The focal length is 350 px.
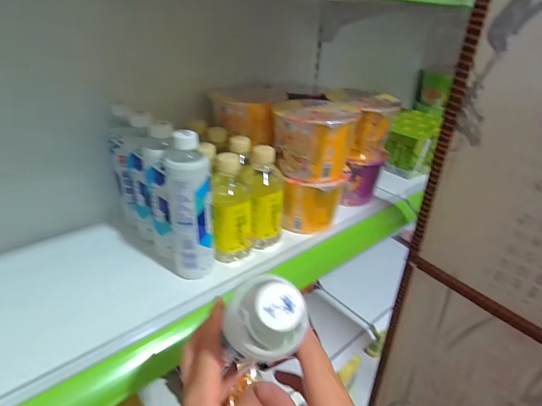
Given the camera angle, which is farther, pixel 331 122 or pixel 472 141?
pixel 472 141

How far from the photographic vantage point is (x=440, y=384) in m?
0.780

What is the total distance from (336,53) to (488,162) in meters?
0.467

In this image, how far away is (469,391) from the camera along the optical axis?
72.1 cm

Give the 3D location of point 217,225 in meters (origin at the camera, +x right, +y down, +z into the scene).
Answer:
(-0.081, 0.034, 0.524)

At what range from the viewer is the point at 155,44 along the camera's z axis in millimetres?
728

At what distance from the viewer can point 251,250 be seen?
22.86 inches

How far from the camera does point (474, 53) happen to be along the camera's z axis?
0.545 meters

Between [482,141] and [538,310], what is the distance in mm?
298

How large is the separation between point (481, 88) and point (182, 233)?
20.12 inches

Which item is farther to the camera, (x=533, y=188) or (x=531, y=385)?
(x=531, y=385)

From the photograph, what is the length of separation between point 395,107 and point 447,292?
37.8cm

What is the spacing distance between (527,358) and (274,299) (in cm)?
62.7

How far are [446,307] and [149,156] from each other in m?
0.635

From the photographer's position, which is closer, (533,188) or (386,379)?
(533,188)

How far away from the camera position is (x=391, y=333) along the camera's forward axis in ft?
2.818

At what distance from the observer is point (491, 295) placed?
63.9cm

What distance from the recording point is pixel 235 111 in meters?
0.612

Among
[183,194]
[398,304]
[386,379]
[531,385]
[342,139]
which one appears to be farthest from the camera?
[386,379]

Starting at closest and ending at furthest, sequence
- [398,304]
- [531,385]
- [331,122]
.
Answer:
[331,122] → [531,385] → [398,304]

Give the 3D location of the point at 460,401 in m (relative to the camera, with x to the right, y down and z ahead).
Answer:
(0.411, 0.429, 0.750)

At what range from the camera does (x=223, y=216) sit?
1.696ft

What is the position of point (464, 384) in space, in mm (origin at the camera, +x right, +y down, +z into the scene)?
(406, 381, 728)
